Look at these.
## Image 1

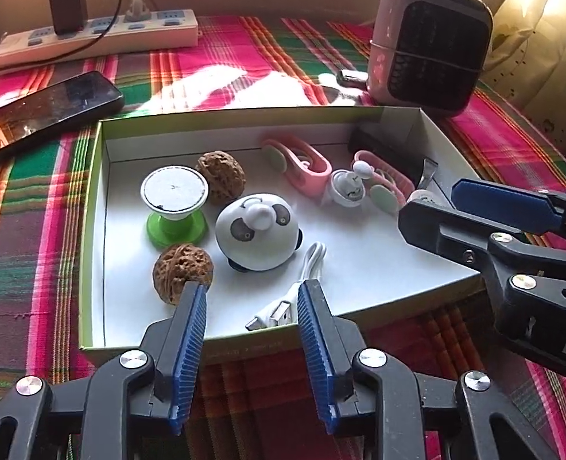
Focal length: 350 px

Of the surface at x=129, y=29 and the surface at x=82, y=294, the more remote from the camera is the surface at x=129, y=29.
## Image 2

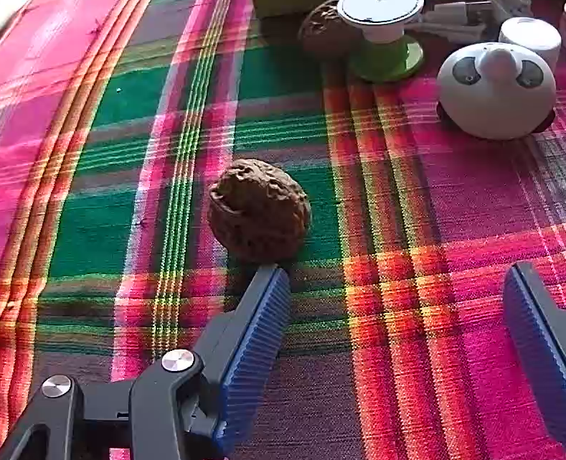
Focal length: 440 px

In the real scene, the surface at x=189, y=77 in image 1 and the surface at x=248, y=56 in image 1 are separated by 3.4 inches, point to point.
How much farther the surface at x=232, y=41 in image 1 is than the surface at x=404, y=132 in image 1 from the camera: 4.1 inches.
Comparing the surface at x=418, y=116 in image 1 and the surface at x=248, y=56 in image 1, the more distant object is the surface at x=248, y=56 in image 1.
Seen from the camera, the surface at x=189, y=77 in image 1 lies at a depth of 11.9 inches.
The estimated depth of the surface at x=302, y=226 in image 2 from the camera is 5.0 inches.
